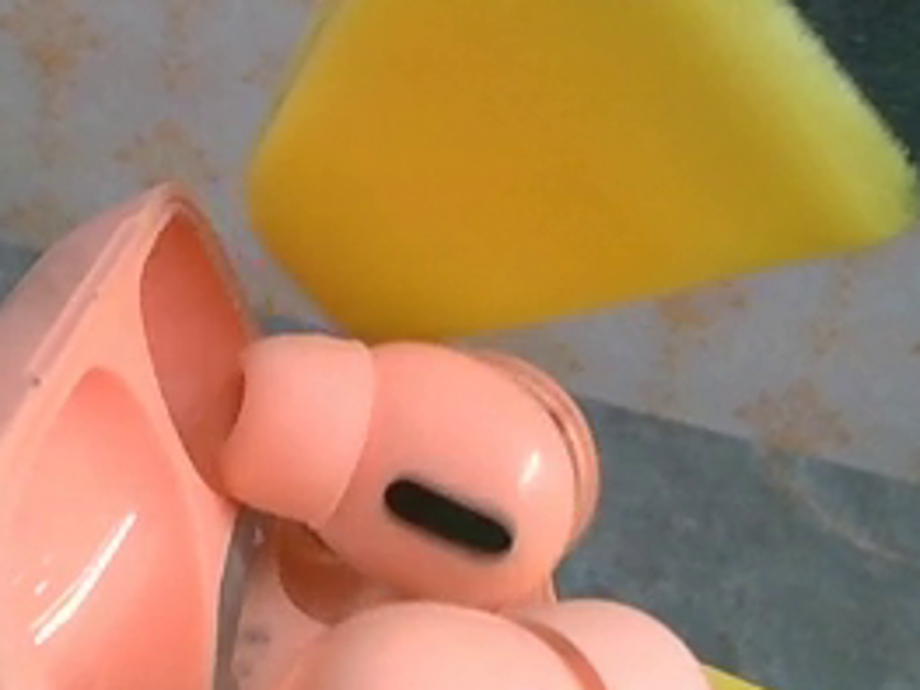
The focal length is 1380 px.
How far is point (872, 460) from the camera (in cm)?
70.5
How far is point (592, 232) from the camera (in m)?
0.081
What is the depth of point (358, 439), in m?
0.077
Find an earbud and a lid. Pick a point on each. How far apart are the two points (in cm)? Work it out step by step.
Earbud: at (435, 464), depth ≈ 7.5 cm
Lid: at (1, 632), depth ≈ 5.1 cm
Offset across the image ≈ 1.7 cm
Depth offset = 7.5 - 5.1 = 2.4 cm
Total distance = √(offset across the image² + depth offset²) = √(1.7² + 2.4²) = 2.9 cm
